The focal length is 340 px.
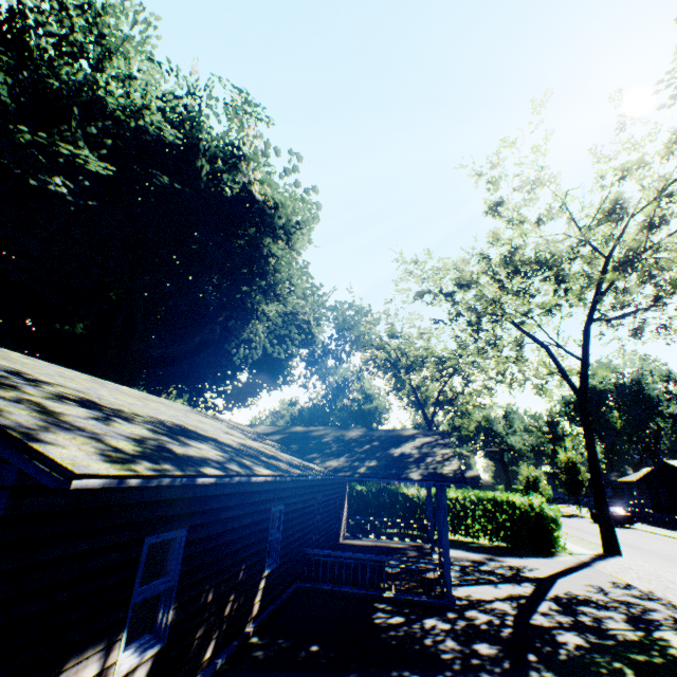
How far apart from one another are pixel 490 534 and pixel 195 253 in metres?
23.3

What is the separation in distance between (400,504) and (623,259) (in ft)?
70.4

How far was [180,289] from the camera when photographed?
17391 mm

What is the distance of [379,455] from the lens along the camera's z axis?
13453 mm

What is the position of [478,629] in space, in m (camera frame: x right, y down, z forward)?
(3.69, 7.68, 8.92)

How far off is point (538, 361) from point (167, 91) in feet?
98.2

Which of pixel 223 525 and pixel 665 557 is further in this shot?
pixel 665 557

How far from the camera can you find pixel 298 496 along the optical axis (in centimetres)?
1182

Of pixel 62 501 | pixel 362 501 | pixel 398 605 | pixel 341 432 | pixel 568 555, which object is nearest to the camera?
pixel 62 501

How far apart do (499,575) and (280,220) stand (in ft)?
64.3

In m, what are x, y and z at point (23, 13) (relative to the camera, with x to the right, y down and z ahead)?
(-12.43, -12.85, 13.38)

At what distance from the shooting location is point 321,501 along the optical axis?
14789 millimetres

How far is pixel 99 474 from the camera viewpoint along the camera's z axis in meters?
2.71

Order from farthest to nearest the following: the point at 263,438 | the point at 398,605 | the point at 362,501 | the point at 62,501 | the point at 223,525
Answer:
the point at 362,501
the point at 263,438
the point at 398,605
the point at 223,525
the point at 62,501

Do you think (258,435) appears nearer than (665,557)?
Yes

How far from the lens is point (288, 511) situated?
1075 centimetres

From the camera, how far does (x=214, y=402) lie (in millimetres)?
23922

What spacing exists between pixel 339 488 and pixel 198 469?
16.1 meters

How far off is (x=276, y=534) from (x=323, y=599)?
2842 mm

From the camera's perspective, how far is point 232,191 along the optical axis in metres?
17.1

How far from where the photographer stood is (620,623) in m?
9.83

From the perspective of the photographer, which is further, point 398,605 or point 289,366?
point 289,366

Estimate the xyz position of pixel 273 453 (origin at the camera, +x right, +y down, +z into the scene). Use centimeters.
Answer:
(-190, 336, 990)
